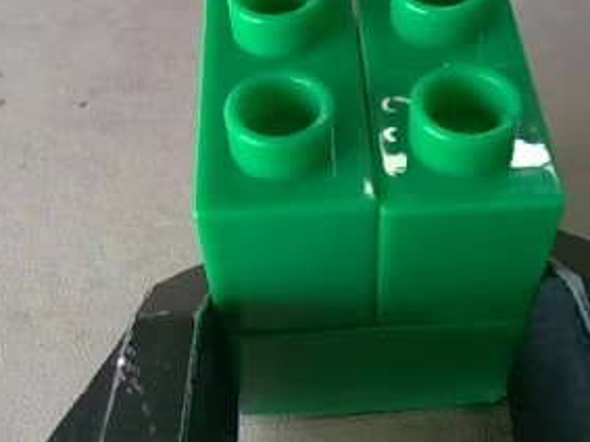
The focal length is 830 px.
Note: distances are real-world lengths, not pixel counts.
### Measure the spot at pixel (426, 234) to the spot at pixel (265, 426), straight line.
Best guess: 34 millimeters.

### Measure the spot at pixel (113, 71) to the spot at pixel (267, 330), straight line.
Best guess: 78 millimeters.

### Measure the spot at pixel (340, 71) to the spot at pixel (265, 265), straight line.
Best guess: 21 millimeters.

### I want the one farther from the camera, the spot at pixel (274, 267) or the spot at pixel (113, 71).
Probably the spot at pixel (113, 71).

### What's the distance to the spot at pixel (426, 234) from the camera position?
It's roughly 75 millimeters from the lens.

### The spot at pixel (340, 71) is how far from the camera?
I'd estimate 83 millimeters.

